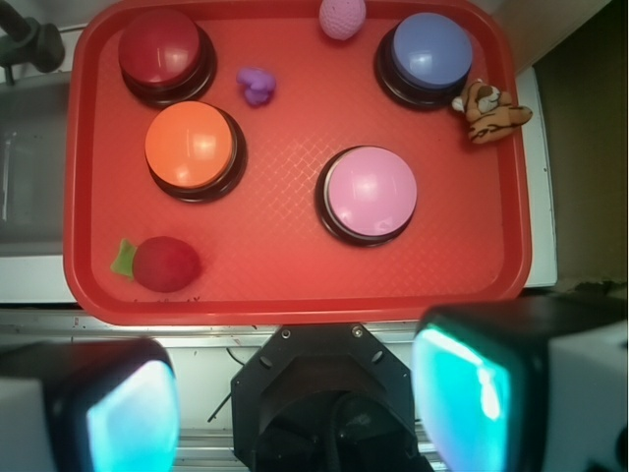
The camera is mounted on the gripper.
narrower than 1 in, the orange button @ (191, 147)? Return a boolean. false
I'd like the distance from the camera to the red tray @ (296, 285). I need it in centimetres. 28.3 cm
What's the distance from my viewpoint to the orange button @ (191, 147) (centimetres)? 25.1 cm
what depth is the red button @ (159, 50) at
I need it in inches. 10.2 in
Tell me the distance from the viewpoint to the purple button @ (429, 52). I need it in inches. 10.3 in
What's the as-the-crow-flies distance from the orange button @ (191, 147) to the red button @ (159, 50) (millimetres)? 92 mm
